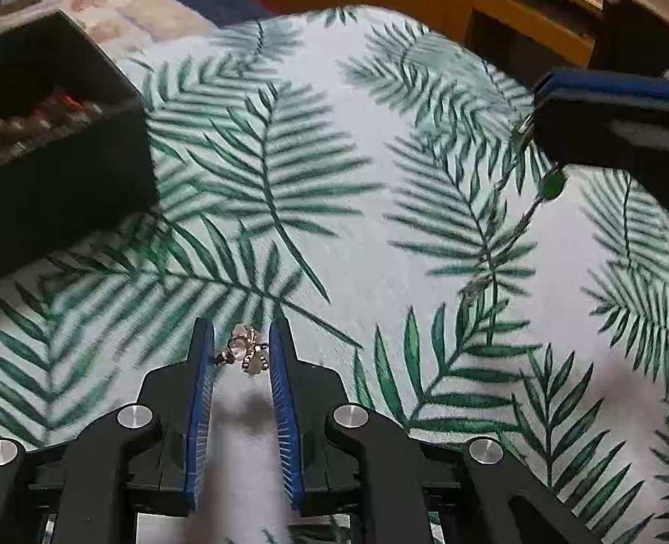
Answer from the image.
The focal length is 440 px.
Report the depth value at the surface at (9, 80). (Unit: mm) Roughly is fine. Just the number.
179
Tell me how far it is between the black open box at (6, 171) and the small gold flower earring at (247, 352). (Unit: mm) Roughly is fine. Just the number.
105
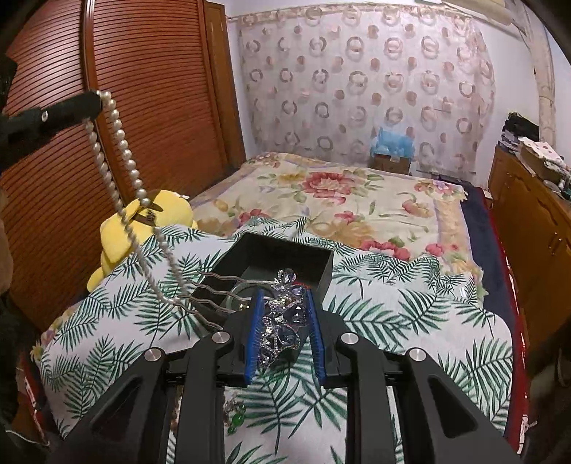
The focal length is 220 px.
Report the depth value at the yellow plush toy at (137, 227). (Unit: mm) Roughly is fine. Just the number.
619
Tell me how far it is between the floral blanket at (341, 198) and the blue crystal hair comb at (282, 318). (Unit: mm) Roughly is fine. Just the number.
957
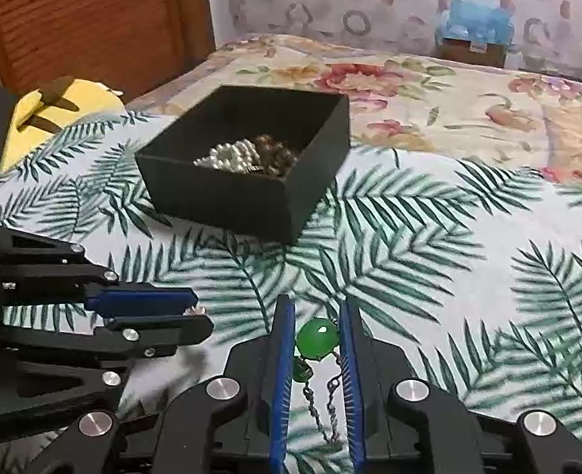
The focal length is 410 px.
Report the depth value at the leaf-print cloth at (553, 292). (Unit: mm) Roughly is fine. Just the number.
222
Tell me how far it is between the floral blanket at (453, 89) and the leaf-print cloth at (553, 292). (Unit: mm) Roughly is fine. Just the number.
1034
